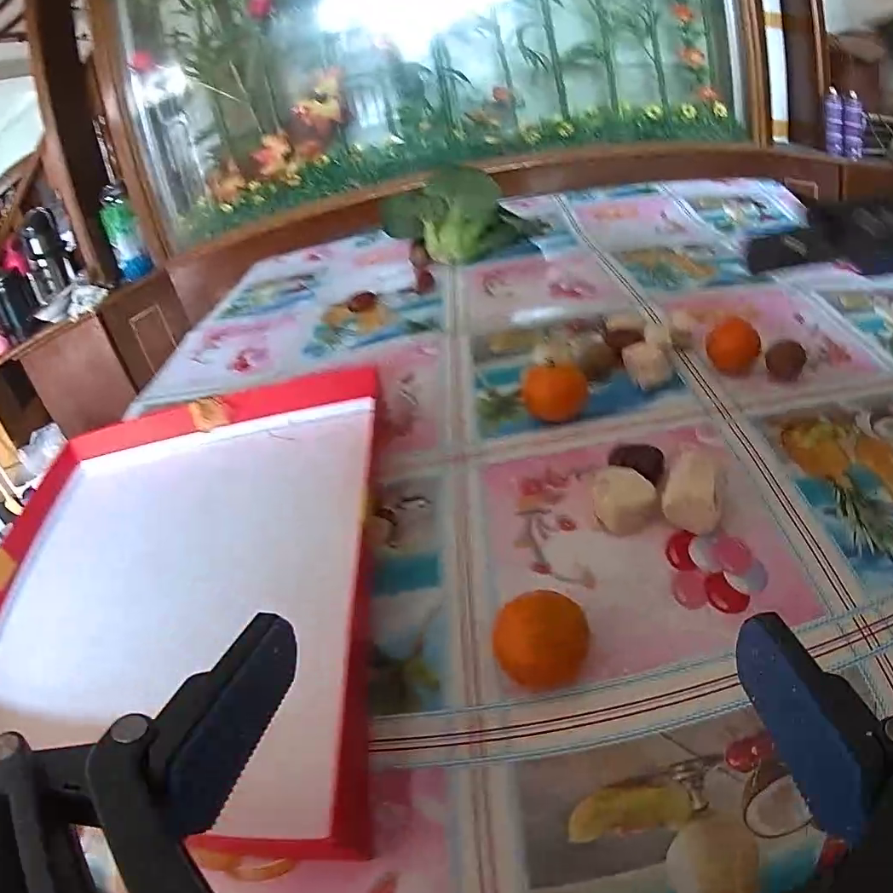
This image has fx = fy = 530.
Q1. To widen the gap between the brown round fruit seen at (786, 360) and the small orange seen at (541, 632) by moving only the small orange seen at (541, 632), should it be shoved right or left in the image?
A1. left

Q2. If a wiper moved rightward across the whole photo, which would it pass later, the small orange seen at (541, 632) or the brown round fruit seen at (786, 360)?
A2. the brown round fruit

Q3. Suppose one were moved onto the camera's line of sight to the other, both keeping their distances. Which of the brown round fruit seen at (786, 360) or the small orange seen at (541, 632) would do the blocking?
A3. the small orange

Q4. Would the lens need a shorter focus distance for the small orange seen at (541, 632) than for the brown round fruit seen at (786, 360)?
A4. yes

